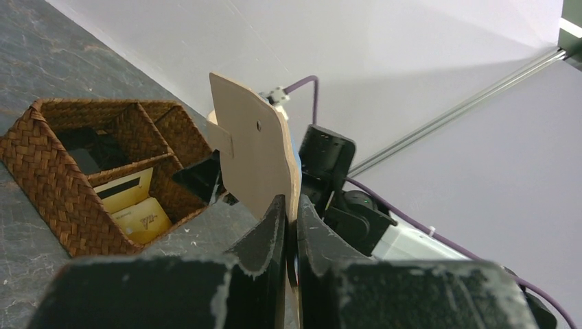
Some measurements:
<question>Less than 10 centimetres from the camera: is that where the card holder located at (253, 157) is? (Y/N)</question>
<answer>N</answer>
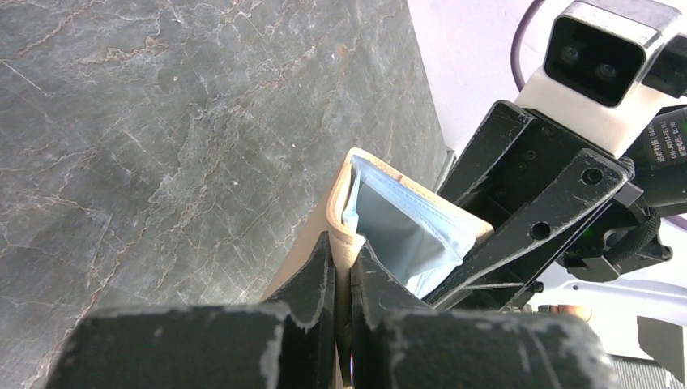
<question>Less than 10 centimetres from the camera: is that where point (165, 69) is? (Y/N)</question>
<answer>N</answer>
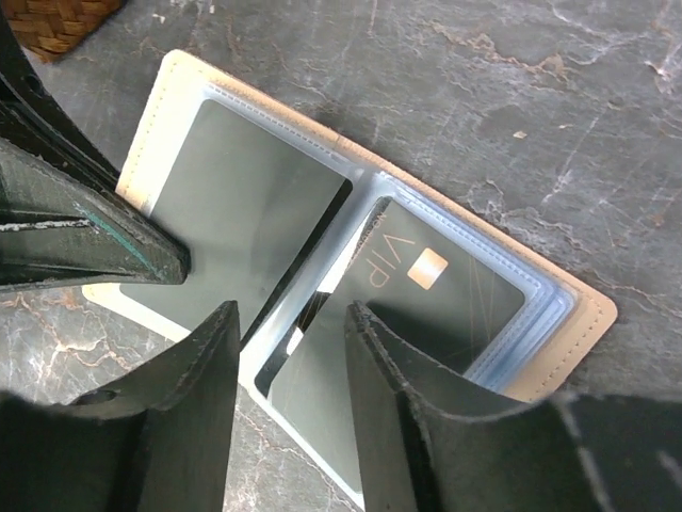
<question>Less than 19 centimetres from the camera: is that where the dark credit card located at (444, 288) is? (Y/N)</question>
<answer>Y</answer>
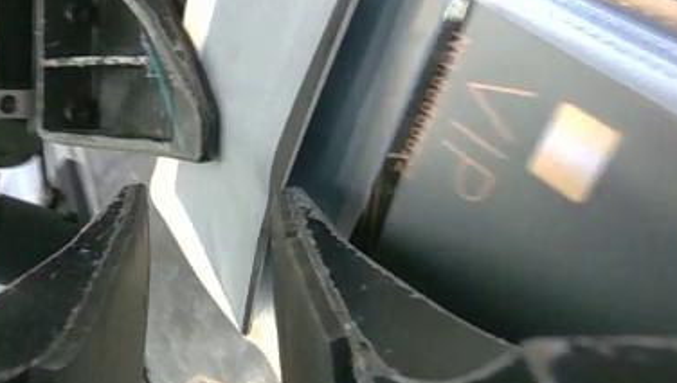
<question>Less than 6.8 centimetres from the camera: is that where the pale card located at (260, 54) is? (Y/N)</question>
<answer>N</answer>
